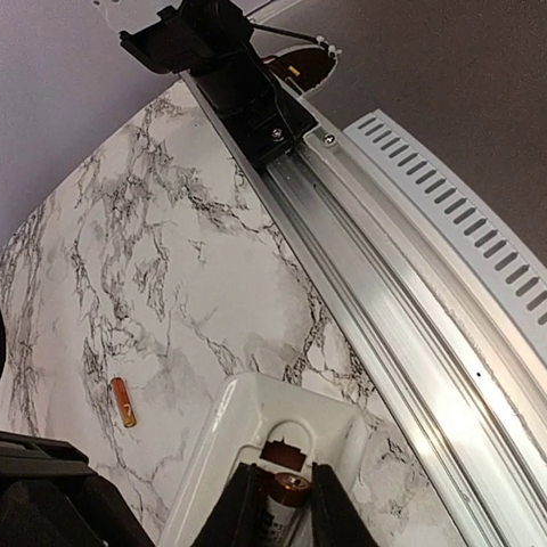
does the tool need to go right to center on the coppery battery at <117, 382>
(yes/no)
No

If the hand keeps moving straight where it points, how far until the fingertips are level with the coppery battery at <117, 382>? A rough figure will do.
It's 0.17 m.

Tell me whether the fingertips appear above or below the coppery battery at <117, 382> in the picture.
The fingertips appear below the coppery battery at <117, 382> in the picture.

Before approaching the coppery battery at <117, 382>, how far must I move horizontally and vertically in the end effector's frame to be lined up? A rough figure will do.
Move the gripper 0.13 m left and 0.11 m down.

